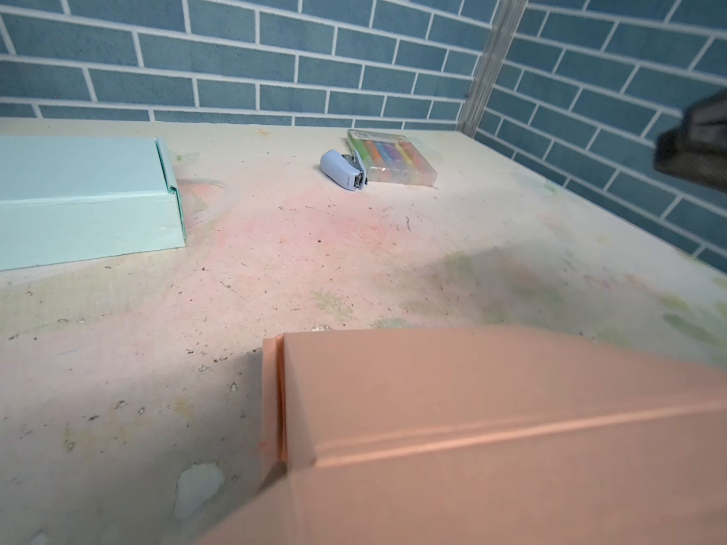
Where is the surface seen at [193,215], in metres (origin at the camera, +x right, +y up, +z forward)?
(-0.157, 0.047, 0.276)

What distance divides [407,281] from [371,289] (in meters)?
0.04

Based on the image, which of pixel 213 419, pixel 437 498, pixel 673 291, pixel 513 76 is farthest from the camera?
pixel 513 76

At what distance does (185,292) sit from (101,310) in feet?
0.16

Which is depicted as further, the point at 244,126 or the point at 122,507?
the point at 244,126

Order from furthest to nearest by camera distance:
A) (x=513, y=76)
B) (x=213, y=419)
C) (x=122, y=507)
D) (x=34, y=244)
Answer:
(x=513, y=76), (x=34, y=244), (x=213, y=419), (x=122, y=507)

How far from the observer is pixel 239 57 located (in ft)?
1.54

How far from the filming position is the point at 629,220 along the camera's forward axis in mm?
568

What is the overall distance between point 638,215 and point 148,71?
78.8cm

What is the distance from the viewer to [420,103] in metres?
0.70

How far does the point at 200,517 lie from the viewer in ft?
0.38

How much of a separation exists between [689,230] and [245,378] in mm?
671

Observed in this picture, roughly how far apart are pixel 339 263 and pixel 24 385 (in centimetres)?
20.5

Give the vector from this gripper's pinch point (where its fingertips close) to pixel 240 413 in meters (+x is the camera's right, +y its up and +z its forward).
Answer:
(-0.059, -0.012, 0.064)

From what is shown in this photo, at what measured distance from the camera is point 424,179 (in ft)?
1.45

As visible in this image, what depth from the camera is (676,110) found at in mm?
508

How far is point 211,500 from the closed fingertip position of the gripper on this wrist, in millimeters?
76

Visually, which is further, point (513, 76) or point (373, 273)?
point (513, 76)

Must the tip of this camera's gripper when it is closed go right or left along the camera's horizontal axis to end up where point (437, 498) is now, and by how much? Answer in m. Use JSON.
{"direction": "right", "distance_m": 0.024}

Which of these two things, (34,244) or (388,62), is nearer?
(34,244)

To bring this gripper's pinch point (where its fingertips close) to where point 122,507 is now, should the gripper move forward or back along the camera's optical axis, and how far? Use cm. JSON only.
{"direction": "forward", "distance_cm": 2.4}

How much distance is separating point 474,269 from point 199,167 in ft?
1.05

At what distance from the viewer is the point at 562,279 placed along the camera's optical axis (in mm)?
333

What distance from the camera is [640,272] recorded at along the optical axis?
387 millimetres

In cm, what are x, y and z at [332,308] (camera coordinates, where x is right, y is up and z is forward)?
(-2.4, -2.6, 22.6)

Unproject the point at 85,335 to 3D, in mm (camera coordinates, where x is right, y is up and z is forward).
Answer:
(-162, -34, 166)

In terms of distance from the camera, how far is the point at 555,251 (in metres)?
0.38
